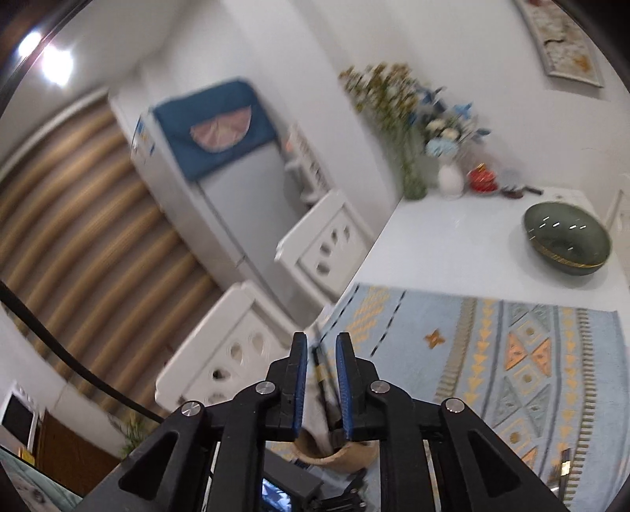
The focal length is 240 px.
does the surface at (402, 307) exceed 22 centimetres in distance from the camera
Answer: yes
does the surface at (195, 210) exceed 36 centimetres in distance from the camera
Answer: yes
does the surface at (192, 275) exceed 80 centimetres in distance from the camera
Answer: yes
